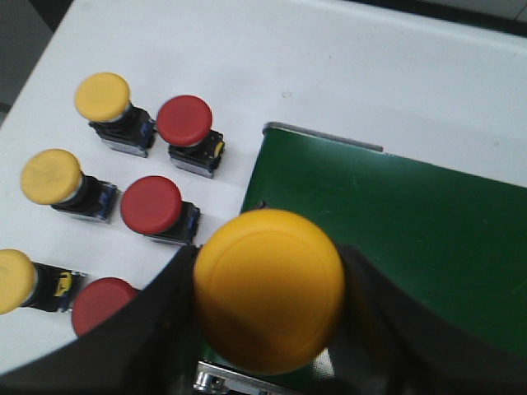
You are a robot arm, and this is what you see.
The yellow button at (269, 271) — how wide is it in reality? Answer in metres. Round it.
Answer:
about 0.04 metres
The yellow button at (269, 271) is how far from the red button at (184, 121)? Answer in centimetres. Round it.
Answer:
about 19 centimetres
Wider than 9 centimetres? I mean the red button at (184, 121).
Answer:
no
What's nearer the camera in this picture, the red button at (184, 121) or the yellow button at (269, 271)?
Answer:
the yellow button
